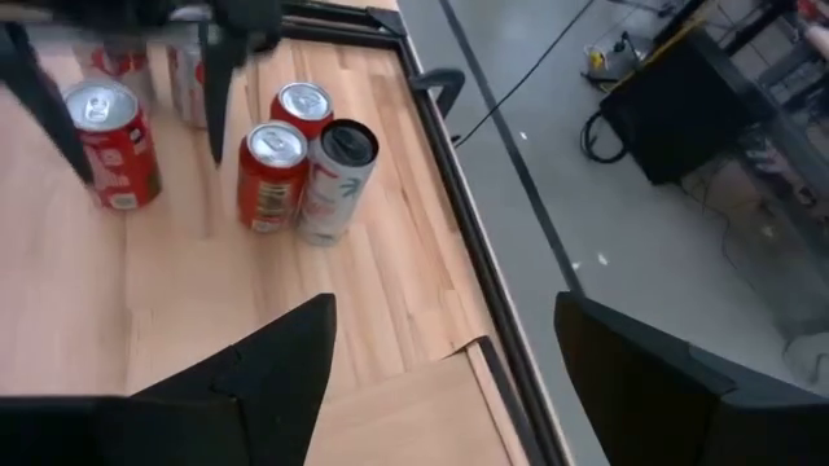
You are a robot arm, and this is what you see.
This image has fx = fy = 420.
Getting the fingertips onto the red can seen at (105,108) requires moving 10.3 inches left, 1.4 inches up and 10.3 inches forward.
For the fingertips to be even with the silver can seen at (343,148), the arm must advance 11.2 inches.
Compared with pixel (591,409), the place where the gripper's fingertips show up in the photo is higher.
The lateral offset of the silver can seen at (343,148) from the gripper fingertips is 2.8 inches left.
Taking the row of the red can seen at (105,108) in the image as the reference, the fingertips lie below it.
